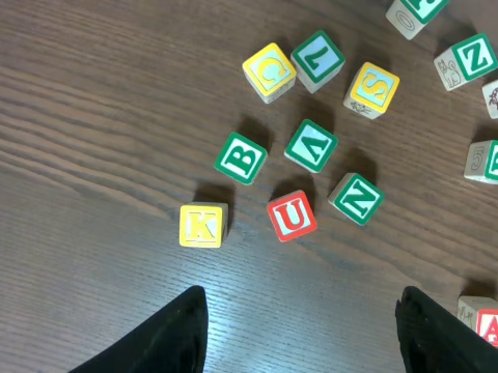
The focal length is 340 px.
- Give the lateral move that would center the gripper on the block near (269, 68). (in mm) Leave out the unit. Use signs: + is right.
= -22
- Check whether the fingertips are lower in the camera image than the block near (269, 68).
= yes
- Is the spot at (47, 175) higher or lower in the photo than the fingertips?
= higher
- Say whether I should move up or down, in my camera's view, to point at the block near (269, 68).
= up
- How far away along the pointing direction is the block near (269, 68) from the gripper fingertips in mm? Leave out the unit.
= 186
